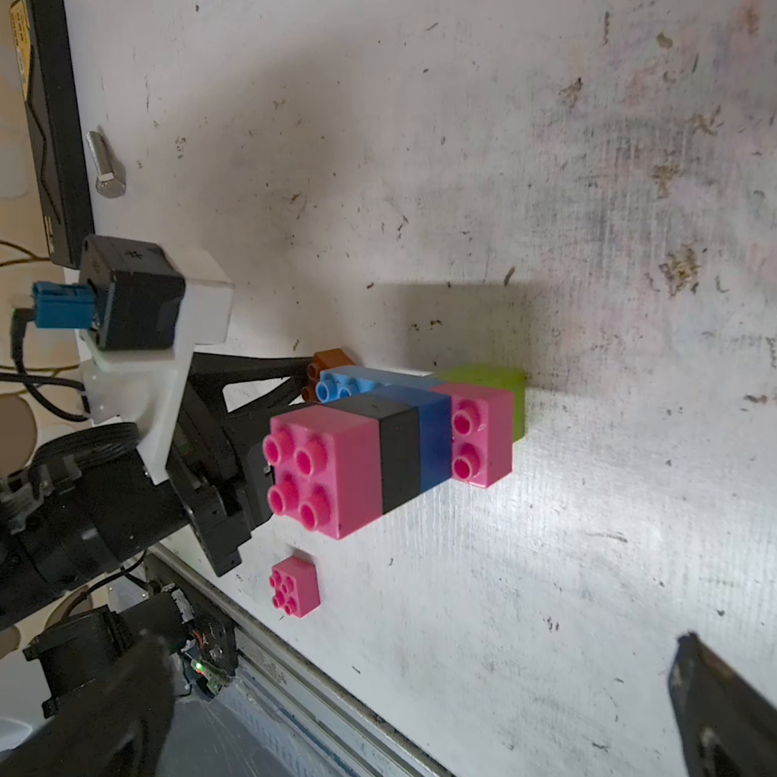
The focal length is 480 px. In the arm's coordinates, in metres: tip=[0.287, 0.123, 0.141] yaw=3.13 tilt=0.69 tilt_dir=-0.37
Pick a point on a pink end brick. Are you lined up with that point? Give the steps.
Pink end brick: pixel (321, 447)
Where the gripper would land if lowered straight down: (627, 464)
Error right in the image ≈ -0.063 m
Error up in the image ≈ 0.021 m
Image right, in the arm's axes = (cos(yaw), sin(yaw)) = (cos(3.13), sin(3.13)) = (-1.000, 0.012)
Image up, in the arm's axes = (-sin(yaw), cos(yaw)) = (-0.012, -1.000)
Move = error right × image right + error up × image up = -0.063 × (-1.000, 0.012) + 0.021 × (-0.012, -1.000) = (0.063, -0.022) m
Target = tip + move = (0.287, 0.123) + (0.063, -0.022) = (0.350, 0.101) m
Length of the move = √(0.063² + (-0.022)²) = 0.067 m
Lined up (within 0.02 m)? 0.067 ≥ 0.02, so no
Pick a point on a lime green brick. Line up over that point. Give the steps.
Lime green brick: pixel (483, 375)
Where the gripper would land if lowered straight down: (627, 464)
Error right in the image ≈ -0.060 m
Error up in the image ≈ 0.029 m
Image right, in the arm's axes = (cos(yaw), sin(yaw)) = (cos(3.13), sin(3.13)) = (-1.000, 0.012)
Image up, in the arm's axes = (-sin(yaw), cos(yaw)) = (-0.012, -1.000)
Move = error right × image right + error up × image up = -0.060 × (-1.000, 0.012) + 0.029 × (-0.012, -1.000) = (0.060, -0.030) m
Target = tip + move = (0.287, 0.123) + (0.060, -0.030) = (0.347, 0.093) m
Length of the move = √(0.060² + (-0.030)²) = 0.067 m
Lined up already (within 0.02 m)? 0.067 ≥ 0.02, so no
